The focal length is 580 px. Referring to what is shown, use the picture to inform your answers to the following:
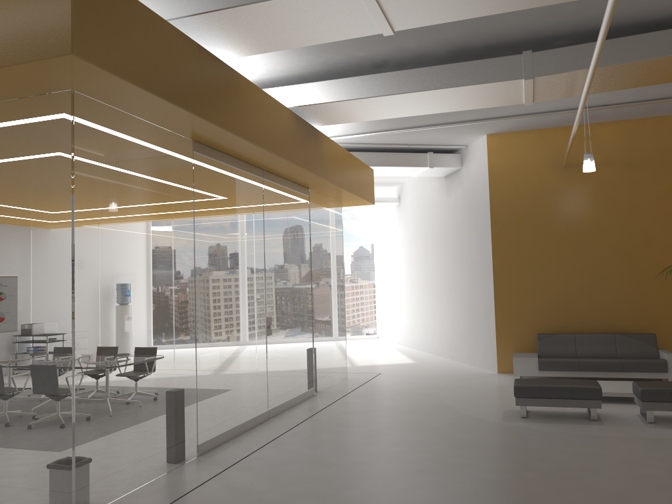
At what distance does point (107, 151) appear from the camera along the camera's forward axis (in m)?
4.87

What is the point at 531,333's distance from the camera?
1065 cm

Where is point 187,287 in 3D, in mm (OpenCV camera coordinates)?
(-1511, 357, 5917)

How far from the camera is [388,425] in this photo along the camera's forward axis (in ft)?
23.1

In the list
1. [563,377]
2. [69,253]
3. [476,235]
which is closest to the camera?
[69,253]

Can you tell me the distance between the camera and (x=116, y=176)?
16.3 feet

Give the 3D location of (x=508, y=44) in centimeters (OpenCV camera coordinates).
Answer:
(206, -246, 692)

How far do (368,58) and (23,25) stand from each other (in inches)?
164

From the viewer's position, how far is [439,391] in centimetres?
917

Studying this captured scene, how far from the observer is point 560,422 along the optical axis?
6.91 meters

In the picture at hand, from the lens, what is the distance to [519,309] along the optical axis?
35.2 feet

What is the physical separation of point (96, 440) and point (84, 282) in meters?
1.25

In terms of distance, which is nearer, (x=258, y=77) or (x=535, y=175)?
(x=258, y=77)

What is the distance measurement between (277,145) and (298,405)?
12.3 feet

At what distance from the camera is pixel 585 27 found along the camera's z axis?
6515 millimetres

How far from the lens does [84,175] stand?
15.1ft

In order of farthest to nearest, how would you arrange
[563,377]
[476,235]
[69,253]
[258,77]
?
[476,235]
[563,377]
[258,77]
[69,253]

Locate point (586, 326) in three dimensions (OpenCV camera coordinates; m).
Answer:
(4.46, 1.33, 10.37)

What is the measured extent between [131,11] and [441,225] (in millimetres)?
9827

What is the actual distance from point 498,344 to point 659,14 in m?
6.28

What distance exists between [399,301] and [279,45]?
37.6ft

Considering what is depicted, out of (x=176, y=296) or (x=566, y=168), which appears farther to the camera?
(x=566, y=168)
